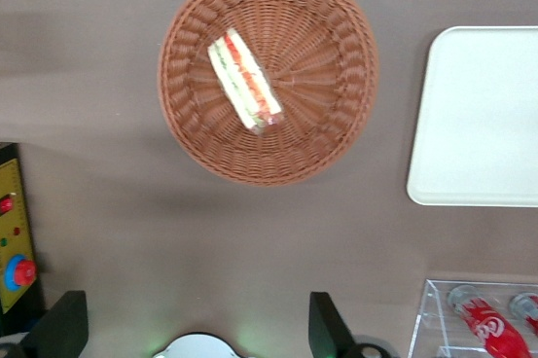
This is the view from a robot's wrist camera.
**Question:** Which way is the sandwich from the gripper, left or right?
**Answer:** Right.

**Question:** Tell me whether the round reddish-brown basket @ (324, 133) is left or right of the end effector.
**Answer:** Right.

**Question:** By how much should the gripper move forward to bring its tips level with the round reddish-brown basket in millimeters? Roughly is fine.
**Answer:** 405 mm.

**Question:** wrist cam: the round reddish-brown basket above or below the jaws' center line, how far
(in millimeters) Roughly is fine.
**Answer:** 49 mm up.

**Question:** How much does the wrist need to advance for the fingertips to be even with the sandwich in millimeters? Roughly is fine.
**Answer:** 327 mm.

